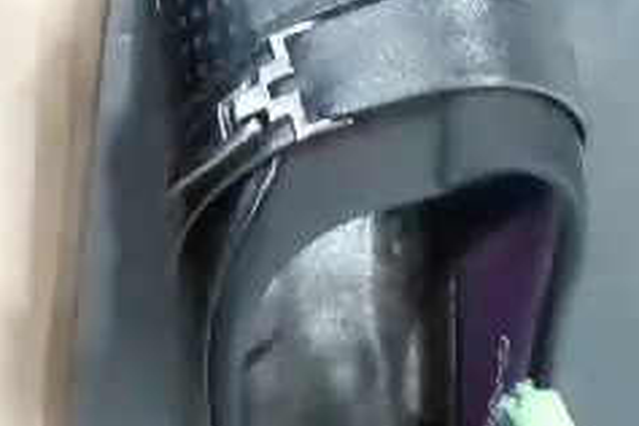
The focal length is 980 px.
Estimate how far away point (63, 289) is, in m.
0.293
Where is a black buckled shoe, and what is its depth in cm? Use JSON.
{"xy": [378, 184], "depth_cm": 16.6}
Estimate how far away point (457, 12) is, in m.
0.172
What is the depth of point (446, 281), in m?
0.225
